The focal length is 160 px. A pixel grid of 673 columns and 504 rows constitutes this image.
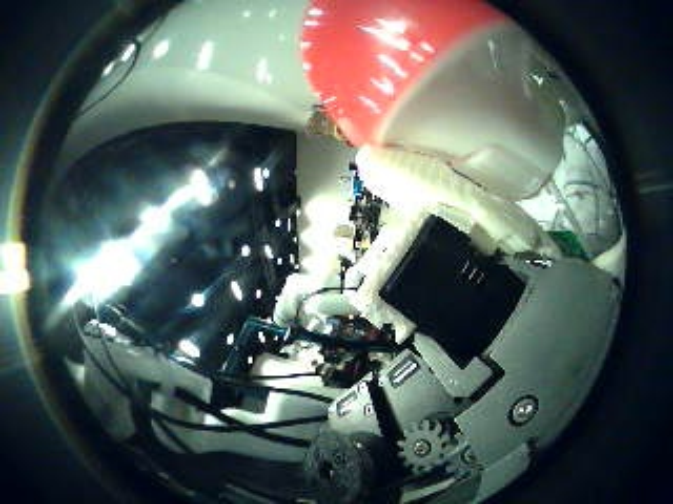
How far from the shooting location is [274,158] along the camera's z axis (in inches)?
176.65

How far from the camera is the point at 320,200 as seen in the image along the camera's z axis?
6.048m

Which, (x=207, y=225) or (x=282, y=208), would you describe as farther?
(x=282, y=208)

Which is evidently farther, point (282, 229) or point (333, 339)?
point (282, 229)

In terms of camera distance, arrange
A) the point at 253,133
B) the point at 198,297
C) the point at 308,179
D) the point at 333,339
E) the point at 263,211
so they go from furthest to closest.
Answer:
the point at 308,179, the point at 263,211, the point at 253,133, the point at 198,297, the point at 333,339

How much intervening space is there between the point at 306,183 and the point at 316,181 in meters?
0.460

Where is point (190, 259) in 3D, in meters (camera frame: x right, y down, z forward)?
(-2.901, 0.215, 2.532)

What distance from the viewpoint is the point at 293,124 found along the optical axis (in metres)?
3.339

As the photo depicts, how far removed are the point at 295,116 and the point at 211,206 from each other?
2551 millimetres

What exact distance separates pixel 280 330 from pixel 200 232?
130.02 inches

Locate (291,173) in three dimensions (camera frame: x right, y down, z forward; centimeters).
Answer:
(-160.7, -285.8, 559.4)

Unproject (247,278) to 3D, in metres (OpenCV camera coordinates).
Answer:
(-2.604, 0.889, 4.410)

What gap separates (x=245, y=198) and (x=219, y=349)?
13.958 ft

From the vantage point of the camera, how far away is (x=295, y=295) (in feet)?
1.964

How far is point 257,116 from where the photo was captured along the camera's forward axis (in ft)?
7.740

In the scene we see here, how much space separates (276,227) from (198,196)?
10.609ft

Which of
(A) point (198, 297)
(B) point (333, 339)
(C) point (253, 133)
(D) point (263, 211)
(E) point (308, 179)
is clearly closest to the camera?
(B) point (333, 339)

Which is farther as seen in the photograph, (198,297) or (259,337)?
(259,337)

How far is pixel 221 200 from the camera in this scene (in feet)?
10.130

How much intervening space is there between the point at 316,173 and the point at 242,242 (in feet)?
11.856

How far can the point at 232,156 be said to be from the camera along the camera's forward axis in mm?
2998

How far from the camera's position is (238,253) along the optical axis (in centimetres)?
392.5

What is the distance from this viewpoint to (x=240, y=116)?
2180 mm
